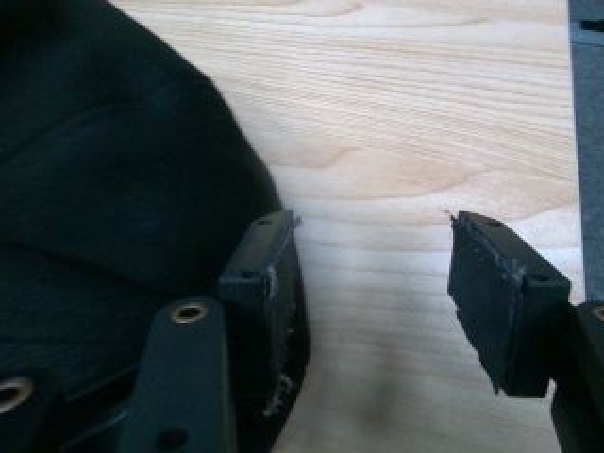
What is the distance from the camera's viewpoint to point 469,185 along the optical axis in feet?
0.541

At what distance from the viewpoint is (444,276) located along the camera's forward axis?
0.486ft

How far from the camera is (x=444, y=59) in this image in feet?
0.655

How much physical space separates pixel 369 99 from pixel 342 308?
10.2 centimetres

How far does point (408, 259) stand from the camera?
153mm

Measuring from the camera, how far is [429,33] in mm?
210

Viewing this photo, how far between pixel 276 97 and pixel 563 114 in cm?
13.3

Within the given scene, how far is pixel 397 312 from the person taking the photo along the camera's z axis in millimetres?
144

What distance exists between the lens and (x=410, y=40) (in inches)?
8.19

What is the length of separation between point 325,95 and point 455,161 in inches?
2.71

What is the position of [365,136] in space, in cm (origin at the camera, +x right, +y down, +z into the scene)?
(2.8, -4.0, 18.2)

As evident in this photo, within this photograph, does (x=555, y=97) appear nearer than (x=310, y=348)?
No

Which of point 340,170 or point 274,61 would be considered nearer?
point 340,170

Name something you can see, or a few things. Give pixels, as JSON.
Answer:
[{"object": "cap", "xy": [76, 189]}]

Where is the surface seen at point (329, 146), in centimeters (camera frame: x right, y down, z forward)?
(1.2, -3.5, 18.1)

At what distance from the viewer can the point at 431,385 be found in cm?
13.2

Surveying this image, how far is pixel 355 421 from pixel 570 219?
0.113 m
